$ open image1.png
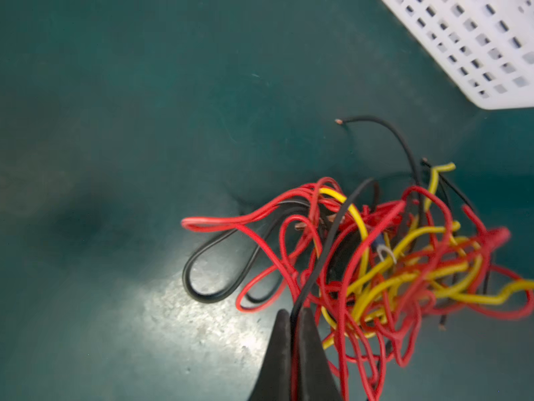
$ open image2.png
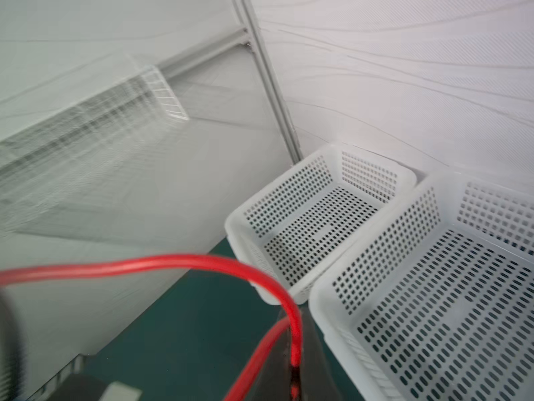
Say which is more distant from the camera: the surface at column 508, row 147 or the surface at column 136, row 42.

That would be the surface at column 136, row 42.

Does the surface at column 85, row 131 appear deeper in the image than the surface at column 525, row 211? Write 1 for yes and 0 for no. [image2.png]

1

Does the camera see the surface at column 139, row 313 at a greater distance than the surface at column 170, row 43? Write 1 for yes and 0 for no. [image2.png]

1

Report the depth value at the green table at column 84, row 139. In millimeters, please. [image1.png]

Depth: 163 millimeters.

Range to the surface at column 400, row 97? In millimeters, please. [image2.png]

That's 363 millimeters.

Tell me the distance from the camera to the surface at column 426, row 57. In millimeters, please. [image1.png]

Estimated at 159 millimeters.

